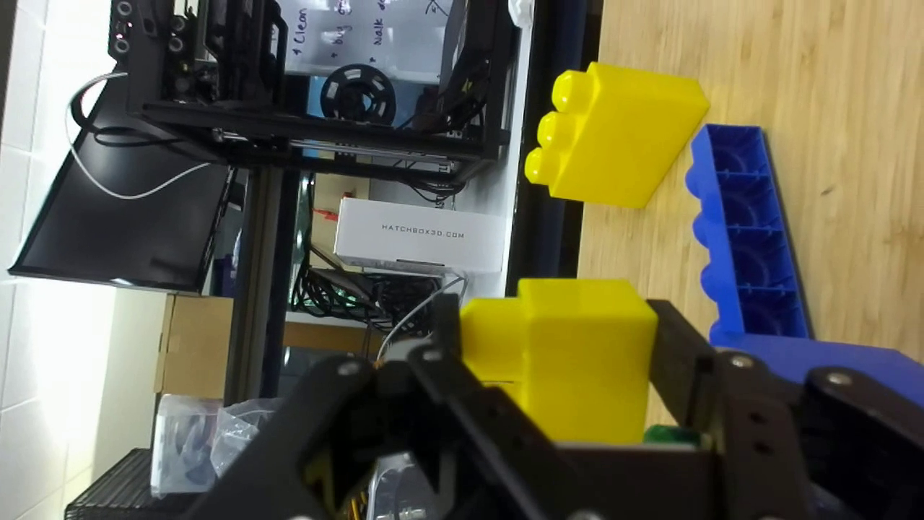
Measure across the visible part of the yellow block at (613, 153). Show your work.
True size ≈ 10.3 cm
Endpoints: (605, 203), (628, 68)
Size in pixels = √((628 − 605)² + (203 − 68)²) = 137 px
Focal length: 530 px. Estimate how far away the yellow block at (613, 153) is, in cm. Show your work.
Depth = focal length × true size ÷ size in pixels = 530 × 10.3 ÷ 137 = 39.8 cm
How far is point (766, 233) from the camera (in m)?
0.274
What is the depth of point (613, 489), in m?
0.086
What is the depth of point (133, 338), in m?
2.970
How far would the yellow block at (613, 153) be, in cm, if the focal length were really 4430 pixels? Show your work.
Depth = focal length × true size ÷ size in pixels = 4430 × 10.3 ÷ 137 = 333.1 cm
